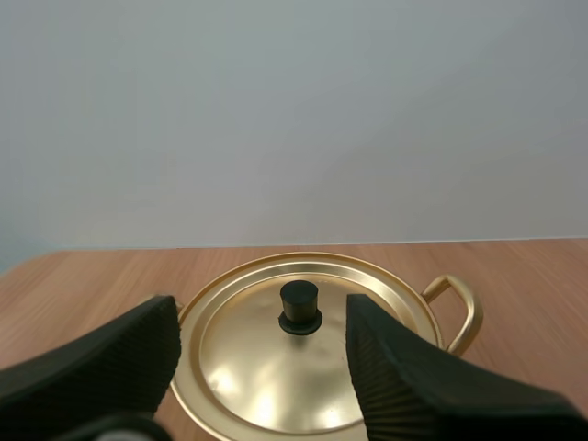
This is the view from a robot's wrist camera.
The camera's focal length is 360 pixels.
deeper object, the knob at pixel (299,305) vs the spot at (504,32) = spot at (504,32)
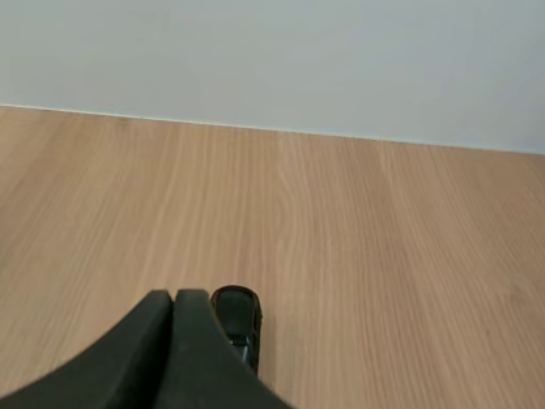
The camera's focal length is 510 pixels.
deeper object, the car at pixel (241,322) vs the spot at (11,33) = spot at (11,33)
